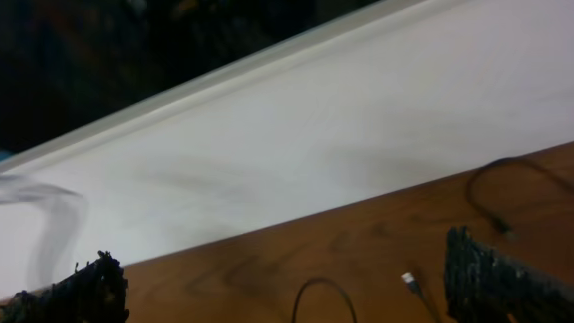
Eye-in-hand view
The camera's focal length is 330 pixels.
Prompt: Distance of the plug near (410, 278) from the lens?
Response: roughly 57.7 cm

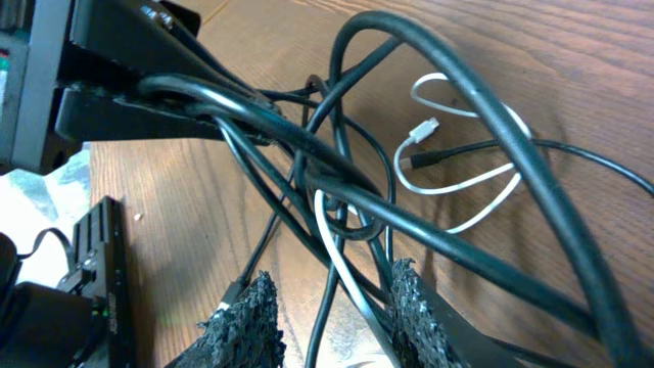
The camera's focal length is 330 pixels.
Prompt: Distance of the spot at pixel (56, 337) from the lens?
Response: roughly 25.4 cm

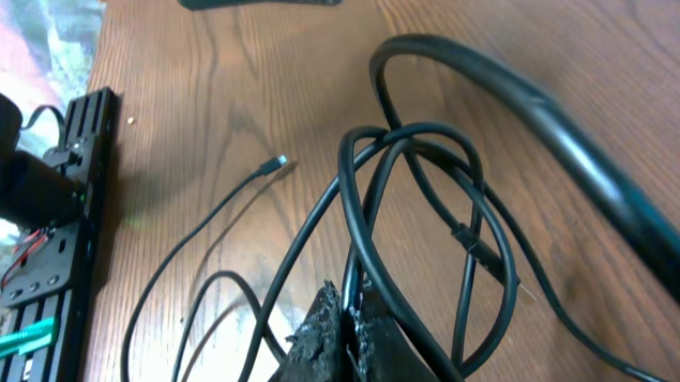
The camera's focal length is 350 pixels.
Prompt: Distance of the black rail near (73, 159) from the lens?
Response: roughly 39.2 cm

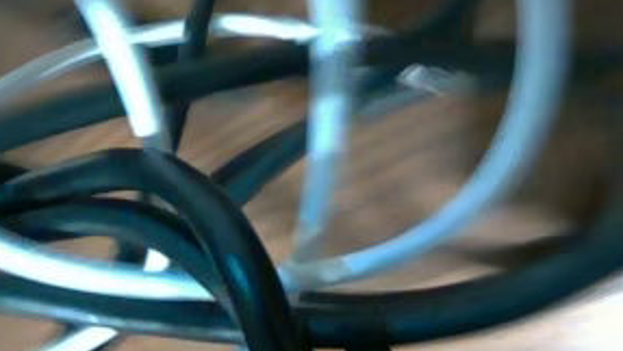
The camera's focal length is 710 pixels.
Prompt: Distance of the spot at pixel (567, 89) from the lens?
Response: roughly 11.5 cm

